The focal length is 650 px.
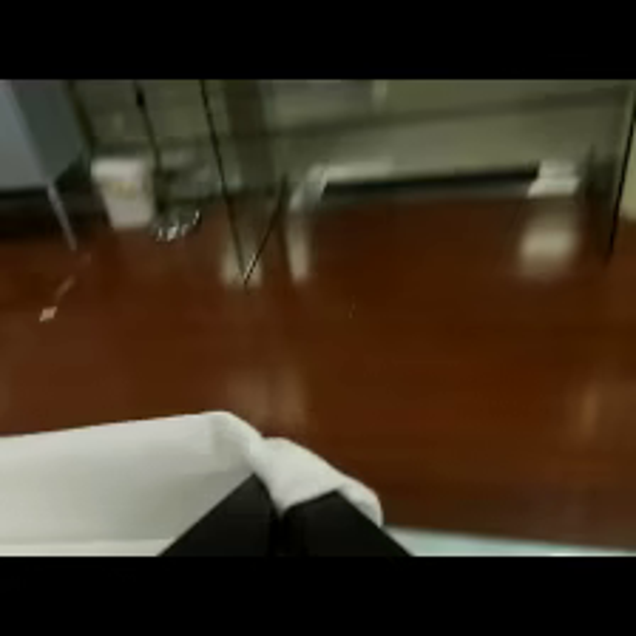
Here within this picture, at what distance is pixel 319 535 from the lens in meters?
0.146

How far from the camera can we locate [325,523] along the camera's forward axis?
0.148 meters

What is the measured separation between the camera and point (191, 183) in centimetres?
287.7

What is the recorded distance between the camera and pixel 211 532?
0.141 meters

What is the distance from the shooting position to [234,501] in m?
0.161
